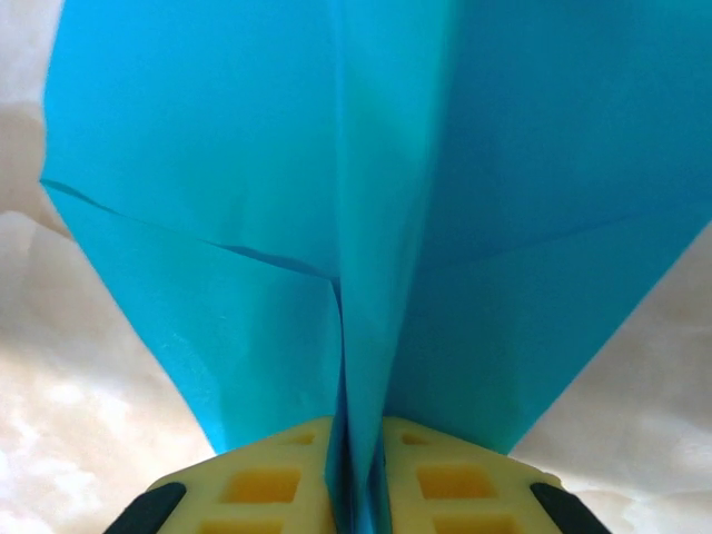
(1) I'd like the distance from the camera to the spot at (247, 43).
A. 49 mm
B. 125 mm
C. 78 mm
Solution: C
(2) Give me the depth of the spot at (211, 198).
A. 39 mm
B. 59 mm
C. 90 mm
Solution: C
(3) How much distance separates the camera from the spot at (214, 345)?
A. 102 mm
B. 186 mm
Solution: A
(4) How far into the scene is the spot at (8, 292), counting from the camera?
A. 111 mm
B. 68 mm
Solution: A
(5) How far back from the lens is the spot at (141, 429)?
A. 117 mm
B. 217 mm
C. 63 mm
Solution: A
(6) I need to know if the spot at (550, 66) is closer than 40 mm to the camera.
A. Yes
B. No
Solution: B
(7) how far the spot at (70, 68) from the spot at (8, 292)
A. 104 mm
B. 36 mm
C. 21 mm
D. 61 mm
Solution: D
